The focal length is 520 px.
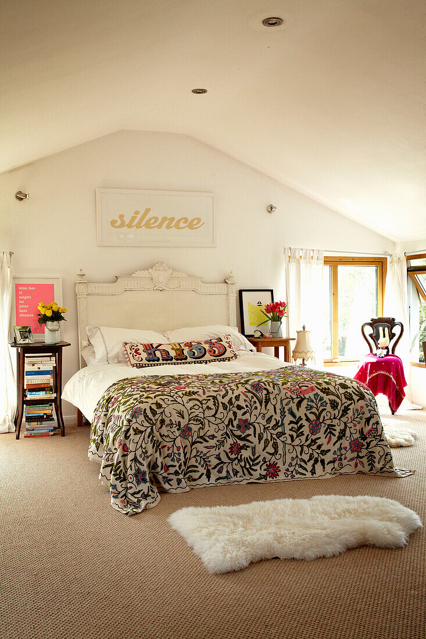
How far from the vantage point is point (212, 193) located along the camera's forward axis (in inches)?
218

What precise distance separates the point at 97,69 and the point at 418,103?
2.05 m

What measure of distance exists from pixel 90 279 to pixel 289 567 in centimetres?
364

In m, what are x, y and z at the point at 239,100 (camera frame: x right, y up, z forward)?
(0.21, 1.78, 4.22)

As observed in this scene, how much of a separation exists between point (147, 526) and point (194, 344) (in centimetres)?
225

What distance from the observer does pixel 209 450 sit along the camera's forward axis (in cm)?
315

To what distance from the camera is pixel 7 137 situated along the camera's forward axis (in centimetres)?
372

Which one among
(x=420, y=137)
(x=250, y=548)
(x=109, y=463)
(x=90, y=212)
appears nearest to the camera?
(x=250, y=548)

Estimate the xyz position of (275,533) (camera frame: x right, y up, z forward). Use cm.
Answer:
(29, -99, 239)

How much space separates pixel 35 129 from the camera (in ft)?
12.6

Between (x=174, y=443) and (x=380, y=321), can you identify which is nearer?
(x=174, y=443)

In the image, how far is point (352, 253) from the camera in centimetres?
613

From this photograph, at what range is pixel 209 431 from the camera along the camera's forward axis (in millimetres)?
3139

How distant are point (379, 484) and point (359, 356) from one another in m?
3.29

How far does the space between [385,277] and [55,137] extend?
409 cm

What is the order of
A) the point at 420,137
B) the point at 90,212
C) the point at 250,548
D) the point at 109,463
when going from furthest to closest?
the point at 90,212 → the point at 420,137 → the point at 109,463 → the point at 250,548

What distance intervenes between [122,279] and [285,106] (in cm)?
225

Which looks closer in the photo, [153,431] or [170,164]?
[153,431]

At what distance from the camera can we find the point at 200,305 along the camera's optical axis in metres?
5.47

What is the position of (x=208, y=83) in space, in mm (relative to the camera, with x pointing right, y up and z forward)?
(-31, 1781, 3914)

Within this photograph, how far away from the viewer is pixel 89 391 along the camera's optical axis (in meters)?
4.01

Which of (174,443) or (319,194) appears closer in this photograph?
(174,443)

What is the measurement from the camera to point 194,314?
545 cm
